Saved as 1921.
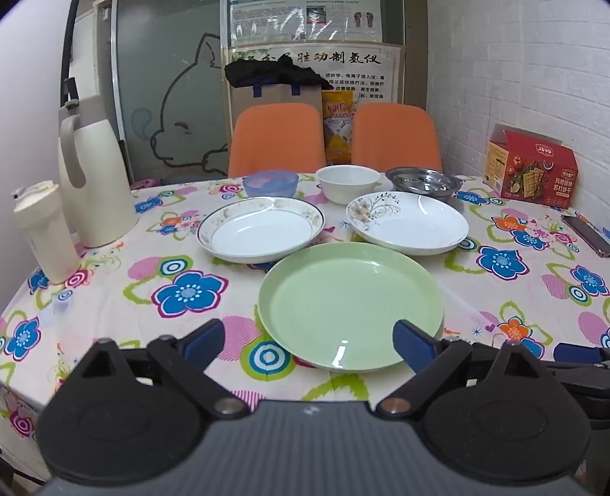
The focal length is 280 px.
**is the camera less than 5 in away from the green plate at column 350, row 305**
Nope.

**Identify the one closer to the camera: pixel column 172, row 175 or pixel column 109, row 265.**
Pixel column 109, row 265.

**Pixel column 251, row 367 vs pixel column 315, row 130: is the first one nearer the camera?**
Yep.

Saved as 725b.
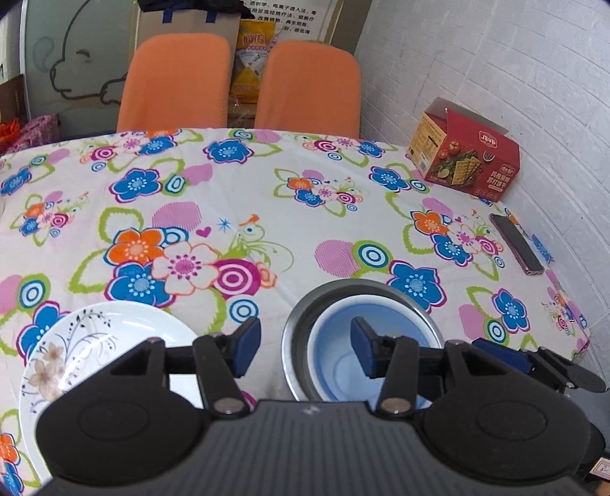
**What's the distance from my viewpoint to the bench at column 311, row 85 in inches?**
34.0 in.

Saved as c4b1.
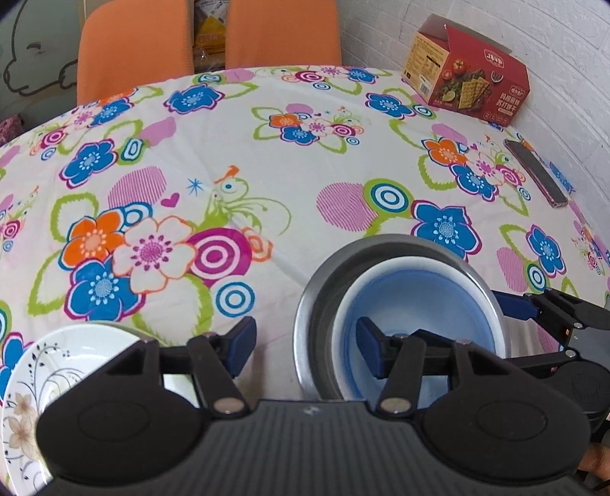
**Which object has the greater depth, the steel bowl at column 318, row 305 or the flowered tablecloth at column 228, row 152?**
The flowered tablecloth.

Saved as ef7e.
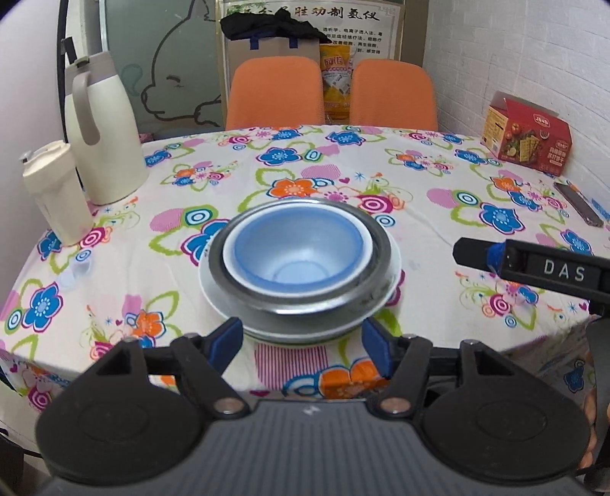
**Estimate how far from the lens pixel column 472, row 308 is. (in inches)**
10.3 in.

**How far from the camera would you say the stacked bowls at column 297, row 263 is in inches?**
10.6 in.

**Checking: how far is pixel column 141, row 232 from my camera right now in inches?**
13.4 in.

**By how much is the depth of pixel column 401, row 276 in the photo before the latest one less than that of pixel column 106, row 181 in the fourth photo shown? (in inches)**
8.7 in.

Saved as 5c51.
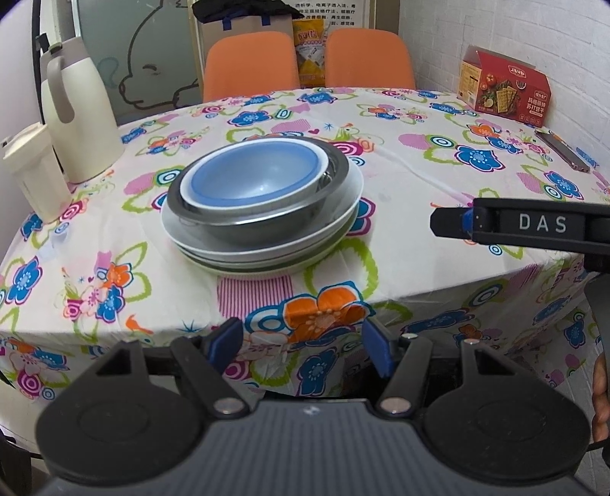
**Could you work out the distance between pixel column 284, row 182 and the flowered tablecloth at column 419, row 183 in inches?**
6.6 in.

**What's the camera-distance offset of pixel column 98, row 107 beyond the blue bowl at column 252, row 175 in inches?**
2.9 in.

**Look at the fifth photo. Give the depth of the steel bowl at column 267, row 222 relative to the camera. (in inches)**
6.7 in.

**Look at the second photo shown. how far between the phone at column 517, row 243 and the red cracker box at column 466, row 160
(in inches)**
7.9 in.

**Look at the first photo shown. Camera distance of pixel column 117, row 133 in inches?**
53.9 in.

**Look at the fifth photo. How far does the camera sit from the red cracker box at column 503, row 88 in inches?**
19.1 in.

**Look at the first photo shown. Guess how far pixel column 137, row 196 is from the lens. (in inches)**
23.7 in.

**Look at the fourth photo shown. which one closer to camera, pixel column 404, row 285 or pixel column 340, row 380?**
Pixel column 340, row 380.

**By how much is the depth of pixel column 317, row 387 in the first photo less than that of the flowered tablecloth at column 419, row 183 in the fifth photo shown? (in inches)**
4.2 in.

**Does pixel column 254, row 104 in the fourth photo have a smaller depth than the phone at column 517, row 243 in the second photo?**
Nope.

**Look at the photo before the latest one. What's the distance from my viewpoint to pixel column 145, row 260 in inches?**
11.9 in.

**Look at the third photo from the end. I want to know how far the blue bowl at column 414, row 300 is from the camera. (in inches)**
6.2 in.

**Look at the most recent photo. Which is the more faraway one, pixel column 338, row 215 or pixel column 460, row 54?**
Pixel column 460, row 54.

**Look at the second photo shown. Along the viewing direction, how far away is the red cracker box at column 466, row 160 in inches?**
19.8 in.

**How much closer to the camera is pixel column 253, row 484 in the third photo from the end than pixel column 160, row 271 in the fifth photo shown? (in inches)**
7.6 in.

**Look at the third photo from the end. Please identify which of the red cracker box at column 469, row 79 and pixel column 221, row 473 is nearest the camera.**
Pixel column 221, row 473.

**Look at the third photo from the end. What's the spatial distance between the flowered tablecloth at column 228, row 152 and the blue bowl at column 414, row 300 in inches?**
9.0 in.

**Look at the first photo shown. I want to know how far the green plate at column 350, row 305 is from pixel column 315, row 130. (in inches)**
34.0 in.

